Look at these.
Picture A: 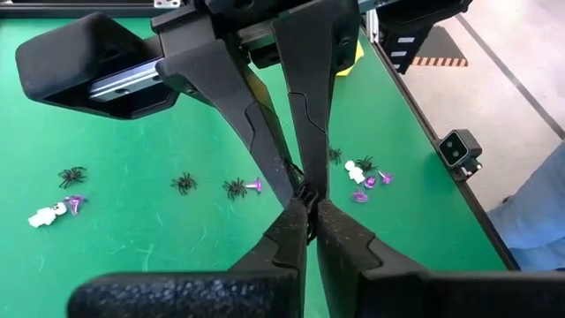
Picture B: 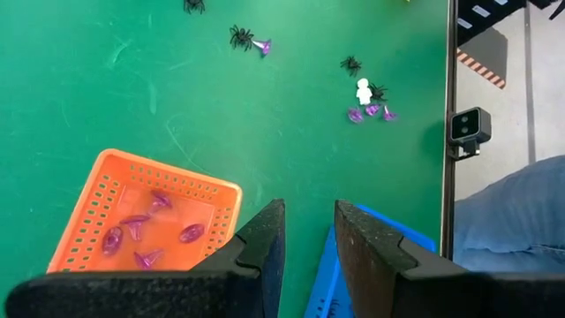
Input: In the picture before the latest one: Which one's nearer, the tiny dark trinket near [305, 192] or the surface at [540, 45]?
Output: The tiny dark trinket near [305, 192] is the nearer one.
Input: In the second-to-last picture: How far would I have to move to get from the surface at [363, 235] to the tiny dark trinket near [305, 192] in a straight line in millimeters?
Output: Looks like 40 millimeters.
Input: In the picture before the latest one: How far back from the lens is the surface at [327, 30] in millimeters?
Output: Close to 97 millimeters.
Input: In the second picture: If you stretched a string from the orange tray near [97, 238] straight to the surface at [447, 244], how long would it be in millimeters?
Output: Close to 412 millimeters.
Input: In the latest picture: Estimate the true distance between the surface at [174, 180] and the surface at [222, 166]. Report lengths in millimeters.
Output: ~67 millimeters
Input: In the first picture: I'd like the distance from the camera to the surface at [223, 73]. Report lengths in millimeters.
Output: About 105 millimeters.
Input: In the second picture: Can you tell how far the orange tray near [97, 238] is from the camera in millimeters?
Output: It's roughly 232 millimeters from the lens.
